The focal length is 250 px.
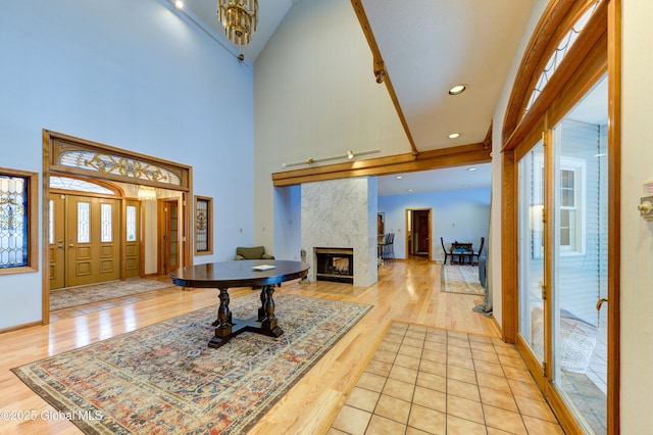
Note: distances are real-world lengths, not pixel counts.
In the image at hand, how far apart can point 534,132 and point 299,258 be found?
5985 millimetres

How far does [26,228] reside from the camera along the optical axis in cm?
331

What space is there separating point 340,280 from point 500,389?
3.93 metres

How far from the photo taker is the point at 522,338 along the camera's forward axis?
7.93ft

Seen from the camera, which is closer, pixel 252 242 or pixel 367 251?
pixel 367 251

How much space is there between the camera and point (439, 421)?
1.60 meters

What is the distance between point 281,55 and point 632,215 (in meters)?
7.53

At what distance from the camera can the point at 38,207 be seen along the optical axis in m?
3.36

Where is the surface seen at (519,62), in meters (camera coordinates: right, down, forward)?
(1.47, -1.18, 1.91)

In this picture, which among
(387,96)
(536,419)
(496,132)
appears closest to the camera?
(536,419)

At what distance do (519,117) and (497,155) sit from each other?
71 cm

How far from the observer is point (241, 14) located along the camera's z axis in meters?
3.15

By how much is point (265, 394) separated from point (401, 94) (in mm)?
2896

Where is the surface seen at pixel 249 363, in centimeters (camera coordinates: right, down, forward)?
(-71, 133, 230)

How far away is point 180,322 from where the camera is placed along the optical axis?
3297mm

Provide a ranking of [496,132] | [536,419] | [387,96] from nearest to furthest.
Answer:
[536,419] < [496,132] < [387,96]

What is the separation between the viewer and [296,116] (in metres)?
6.27

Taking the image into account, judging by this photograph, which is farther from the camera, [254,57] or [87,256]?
[254,57]

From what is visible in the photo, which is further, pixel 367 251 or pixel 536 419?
pixel 367 251

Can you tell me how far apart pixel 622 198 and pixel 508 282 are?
2035mm

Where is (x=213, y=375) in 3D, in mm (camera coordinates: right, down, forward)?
(-948, 1325, 2105)

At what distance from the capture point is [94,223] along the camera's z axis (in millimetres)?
5840

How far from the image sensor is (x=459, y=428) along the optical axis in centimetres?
154
